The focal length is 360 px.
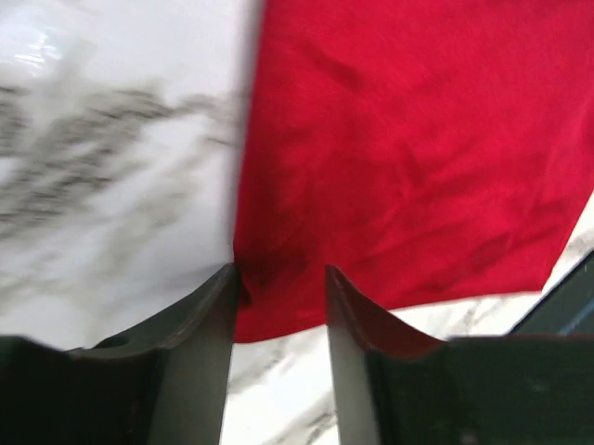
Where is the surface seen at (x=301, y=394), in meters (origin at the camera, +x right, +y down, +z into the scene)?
(0.001, 0.098, 0.211)

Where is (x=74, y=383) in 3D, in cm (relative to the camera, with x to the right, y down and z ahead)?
(-2.6, 1.8, 4.2)

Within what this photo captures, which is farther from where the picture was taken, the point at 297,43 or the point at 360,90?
the point at 360,90

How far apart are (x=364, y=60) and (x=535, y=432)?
0.445 feet

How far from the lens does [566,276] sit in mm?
290

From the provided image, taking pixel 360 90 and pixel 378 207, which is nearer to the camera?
pixel 360 90

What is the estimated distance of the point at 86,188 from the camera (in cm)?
11.6

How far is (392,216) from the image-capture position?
0.581 feet

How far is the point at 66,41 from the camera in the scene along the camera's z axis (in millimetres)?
98

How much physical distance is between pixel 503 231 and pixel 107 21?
221mm

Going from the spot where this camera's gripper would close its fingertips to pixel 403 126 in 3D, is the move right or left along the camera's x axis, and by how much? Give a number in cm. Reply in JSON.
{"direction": "right", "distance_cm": 5.2}

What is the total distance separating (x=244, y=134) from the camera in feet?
0.425

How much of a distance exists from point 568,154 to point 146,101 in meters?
0.230

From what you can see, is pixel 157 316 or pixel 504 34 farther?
pixel 504 34

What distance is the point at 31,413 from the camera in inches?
1.40

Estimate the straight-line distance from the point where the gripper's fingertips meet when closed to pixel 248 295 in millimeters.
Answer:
24

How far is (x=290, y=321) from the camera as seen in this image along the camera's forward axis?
0.179 metres

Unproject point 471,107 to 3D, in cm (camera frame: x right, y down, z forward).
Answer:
(8.1, -5.7, 17.1)

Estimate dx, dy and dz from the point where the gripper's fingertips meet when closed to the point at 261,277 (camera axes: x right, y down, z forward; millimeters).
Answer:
(-10, 4, 11)

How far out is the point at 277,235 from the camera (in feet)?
0.502

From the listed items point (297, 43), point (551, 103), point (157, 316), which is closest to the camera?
point (157, 316)

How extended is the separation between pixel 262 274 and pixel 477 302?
0.547ft

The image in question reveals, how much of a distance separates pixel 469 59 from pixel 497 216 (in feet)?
0.307

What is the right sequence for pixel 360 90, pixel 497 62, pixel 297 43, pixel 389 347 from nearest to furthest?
pixel 389 347
pixel 297 43
pixel 360 90
pixel 497 62

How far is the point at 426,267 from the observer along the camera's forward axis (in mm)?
204

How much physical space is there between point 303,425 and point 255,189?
0.538ft

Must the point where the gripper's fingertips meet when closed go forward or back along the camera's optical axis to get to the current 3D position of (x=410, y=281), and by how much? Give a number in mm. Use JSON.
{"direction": "forward", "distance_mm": 54}
